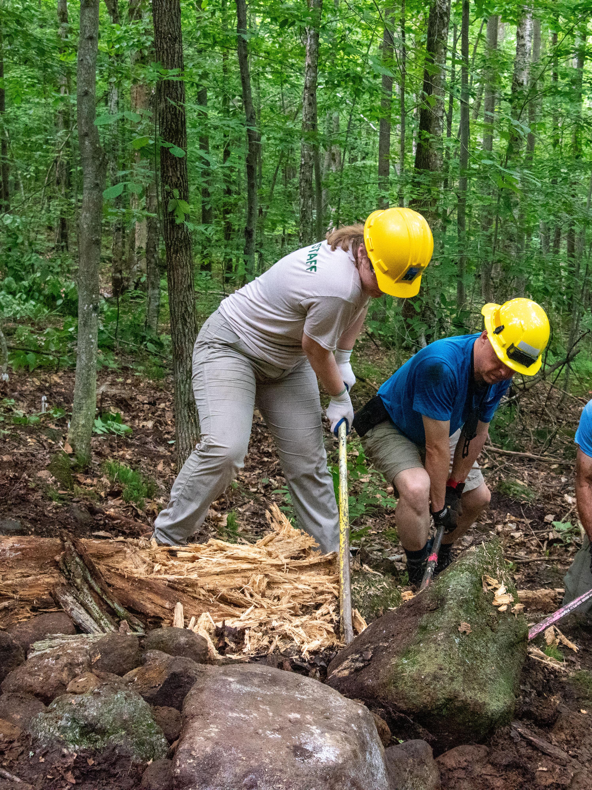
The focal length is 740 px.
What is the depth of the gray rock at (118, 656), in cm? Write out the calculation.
Edge pixels: (88, 653), (142, 653)
Physical size ≈ 17.8 cm
Size in pixels = 142 - 88 = 54 px
Distance = focal length · physical size / size in pixels = 740 · 17.8 / 54 = 243.9 cm
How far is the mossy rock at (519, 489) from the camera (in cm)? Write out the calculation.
Edge pixels: (498, 482), (536, 498)
Physical size ≈ 35.0 cm
Size in pixels = √((536 - 498)² + (498 - 482)²) = 41 px
Distance = focal length · physical size / size in pixels = 740 · 35.0 / 41 = 631.7 cm
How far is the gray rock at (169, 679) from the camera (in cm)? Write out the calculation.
Edge pixels: (125, 674), (181, 707)
Physical size ≈ 21.0 cm
Size in pixels = √((181 - 125)² + (707 - 674)²) = 65 px
Distance = focal length · physical size / size in pixels = 740 · 21.0 / 65 = 239.1 cm
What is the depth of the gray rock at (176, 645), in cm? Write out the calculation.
Edge pixels: (141, 642), (211, 659)
Physical size ≈ 26.2 cm
Size in pixels = √((211 - 141)² + (659 - 642)²) = 72 px
Distance = focal length · physical size / size in pixels = 740 · 26.2 / 72 = 269.3 cm
